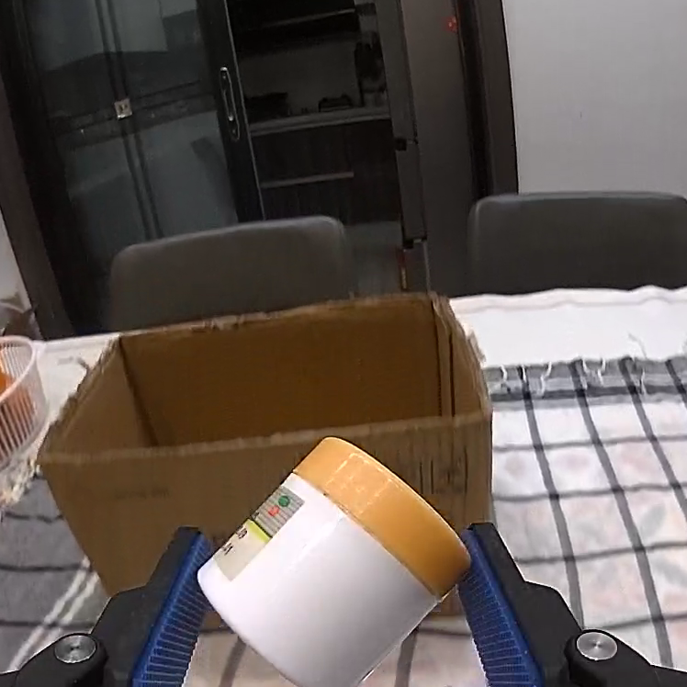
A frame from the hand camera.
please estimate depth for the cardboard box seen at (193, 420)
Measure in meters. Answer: 0.409 meters
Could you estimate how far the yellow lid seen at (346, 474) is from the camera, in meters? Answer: 0.097 meters
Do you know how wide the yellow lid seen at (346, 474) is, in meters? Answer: 0.010 meters
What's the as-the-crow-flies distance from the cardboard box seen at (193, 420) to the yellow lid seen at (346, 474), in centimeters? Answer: 32.9 centimeters
